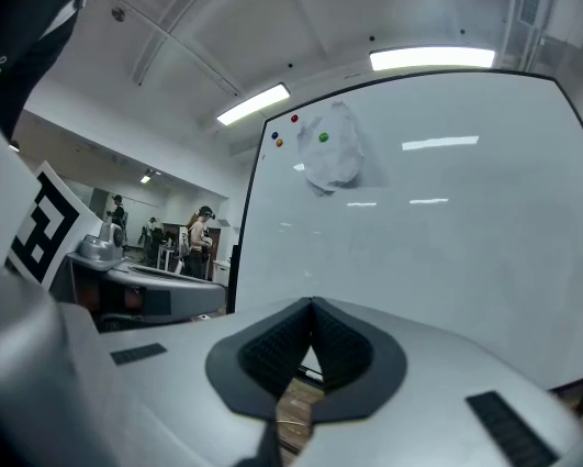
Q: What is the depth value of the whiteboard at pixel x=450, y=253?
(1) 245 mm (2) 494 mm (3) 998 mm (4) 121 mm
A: 1
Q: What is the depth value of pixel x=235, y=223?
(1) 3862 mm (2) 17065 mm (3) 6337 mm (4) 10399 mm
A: 1
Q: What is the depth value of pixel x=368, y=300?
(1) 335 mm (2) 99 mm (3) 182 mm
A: 1
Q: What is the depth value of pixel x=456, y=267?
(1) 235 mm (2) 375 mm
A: 1
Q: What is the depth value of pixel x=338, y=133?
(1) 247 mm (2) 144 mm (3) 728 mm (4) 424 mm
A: 4
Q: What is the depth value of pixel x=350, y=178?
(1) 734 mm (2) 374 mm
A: 2
